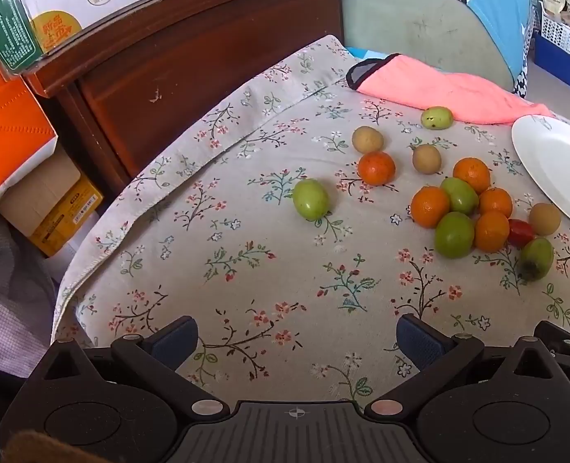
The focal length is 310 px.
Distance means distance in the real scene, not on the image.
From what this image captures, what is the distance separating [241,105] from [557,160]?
1.227 feet

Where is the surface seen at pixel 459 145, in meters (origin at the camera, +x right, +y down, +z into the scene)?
(0.182, -0.092, 0.276)

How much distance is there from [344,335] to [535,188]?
0.774 feet

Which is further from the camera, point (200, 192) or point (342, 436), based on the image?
point (200, 192)

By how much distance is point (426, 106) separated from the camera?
31.2cm

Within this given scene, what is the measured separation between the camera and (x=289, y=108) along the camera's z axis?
0.359 metres

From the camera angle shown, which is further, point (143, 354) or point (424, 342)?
point (424, 342)

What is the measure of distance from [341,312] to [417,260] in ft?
0.226

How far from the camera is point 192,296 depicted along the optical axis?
0.218 meters

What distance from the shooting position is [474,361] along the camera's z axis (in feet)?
0.238

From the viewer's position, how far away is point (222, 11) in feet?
0.904

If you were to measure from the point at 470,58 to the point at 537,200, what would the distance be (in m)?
0.299

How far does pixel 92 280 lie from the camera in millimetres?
242

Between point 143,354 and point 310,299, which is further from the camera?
point 310,299

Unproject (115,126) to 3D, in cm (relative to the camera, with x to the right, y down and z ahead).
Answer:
(-16.8, -10.5, 25.9)

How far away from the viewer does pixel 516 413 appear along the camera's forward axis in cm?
4.5

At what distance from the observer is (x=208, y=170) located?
1.011 feet

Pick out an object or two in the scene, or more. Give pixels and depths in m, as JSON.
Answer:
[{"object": "floral tablecloth", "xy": [256, 273], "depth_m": 0.222}, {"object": "wooden headboard", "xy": [198, 55], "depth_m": 0.289}]
